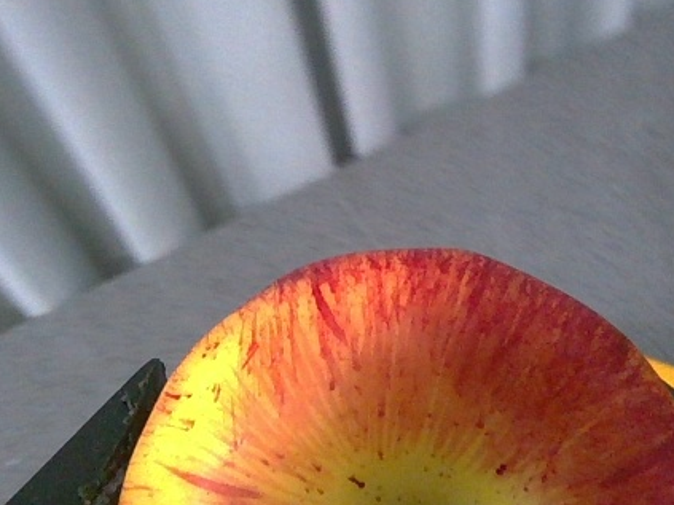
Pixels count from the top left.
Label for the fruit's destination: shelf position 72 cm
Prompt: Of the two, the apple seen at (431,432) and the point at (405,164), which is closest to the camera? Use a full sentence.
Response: The nearer to the camera, of the apple seen at (431,432) and the point at (405,164), is the apple seen at (431,432).

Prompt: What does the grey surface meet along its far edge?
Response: pale, folded curtain-like material

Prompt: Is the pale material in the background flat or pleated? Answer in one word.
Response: Pleated

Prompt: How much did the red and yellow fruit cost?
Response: The photo can't show what the fruit cost.

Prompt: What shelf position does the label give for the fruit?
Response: 72 cm

